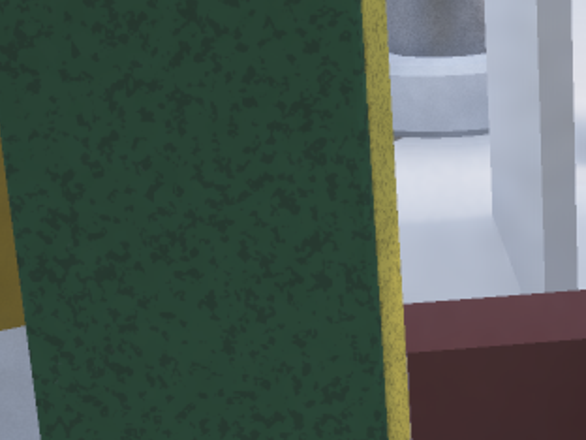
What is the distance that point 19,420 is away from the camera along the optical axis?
470 millimetres

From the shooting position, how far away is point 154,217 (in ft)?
1.045

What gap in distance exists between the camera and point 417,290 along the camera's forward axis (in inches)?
23.28

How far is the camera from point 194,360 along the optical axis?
1.068 feet

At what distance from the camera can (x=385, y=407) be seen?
32.5 cm
